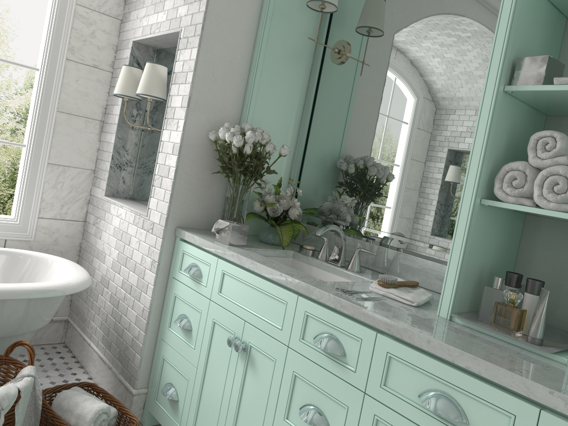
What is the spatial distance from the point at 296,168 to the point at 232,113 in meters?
0.55

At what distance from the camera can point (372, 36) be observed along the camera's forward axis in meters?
2.80

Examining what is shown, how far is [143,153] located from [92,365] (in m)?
1.45

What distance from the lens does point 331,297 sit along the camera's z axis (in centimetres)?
182

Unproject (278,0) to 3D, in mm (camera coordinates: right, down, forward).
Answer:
(-31, -1134, 2903)

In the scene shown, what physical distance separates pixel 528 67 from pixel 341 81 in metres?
1.34

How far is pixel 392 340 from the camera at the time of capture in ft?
5.28

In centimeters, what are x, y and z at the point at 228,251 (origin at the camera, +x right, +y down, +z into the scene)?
(-26, 28, 235)

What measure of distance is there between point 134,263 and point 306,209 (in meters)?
1.08

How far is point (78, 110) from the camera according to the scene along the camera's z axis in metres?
3.49

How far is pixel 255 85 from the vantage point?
2883 mm

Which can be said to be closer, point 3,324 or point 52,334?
point 3,324

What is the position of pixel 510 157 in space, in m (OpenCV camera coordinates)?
(0.87, -0.13, 1.88)

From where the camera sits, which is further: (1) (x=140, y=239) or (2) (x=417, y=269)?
(1) (x=140, y=239)

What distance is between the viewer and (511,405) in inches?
51.4

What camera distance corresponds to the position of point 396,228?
2514 mm

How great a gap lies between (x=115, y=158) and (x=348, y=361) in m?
2.34

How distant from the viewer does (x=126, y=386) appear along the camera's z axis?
279cm

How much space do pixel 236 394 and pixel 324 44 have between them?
6.39 feet

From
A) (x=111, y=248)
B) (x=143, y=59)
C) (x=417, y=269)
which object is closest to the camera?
(x=417, y=269)

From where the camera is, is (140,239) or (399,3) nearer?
(399,3)

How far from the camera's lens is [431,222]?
237 centimetres

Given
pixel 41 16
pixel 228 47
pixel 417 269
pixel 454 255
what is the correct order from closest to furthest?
pixel 454 255 < pixel 417 269 < pixel 228 47 < pixel 41 16
